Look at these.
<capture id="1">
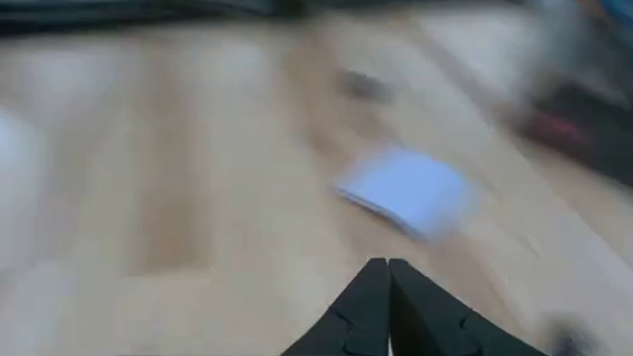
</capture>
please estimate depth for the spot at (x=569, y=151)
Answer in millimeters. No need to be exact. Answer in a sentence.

It's roughly 336 mm from the lens.

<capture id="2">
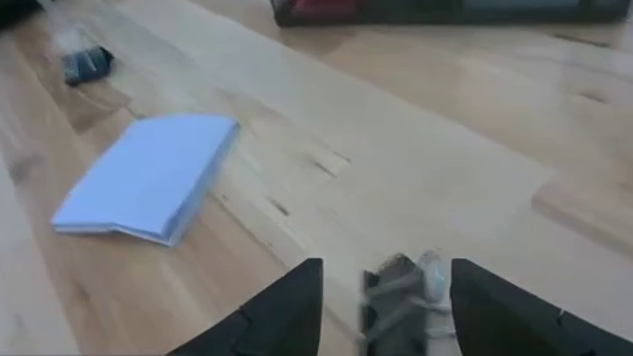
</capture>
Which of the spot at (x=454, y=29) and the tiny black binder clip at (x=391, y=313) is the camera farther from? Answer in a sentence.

The spot at (x=454, y=29) is deeper.

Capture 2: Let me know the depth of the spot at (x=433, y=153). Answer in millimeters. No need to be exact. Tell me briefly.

Around 177 mm.

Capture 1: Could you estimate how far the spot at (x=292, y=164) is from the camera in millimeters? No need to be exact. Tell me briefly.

338 mm, roughly.

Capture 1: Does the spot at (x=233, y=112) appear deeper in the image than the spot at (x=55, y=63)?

No

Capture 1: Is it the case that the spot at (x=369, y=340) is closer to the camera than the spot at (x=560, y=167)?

Yes

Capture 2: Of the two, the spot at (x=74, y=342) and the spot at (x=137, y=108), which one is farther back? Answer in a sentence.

The more distant is the spot at (x=137, y=108).

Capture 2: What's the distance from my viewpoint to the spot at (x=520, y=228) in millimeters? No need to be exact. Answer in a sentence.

It's about 142 mm away.

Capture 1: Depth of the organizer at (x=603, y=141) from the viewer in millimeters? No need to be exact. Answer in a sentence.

That's 334 mm.

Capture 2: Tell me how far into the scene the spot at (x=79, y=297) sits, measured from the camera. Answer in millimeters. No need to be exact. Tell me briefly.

About 181 mm from the camera.

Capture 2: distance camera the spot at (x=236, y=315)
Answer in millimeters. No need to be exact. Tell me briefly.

About 73 mm from the camera.

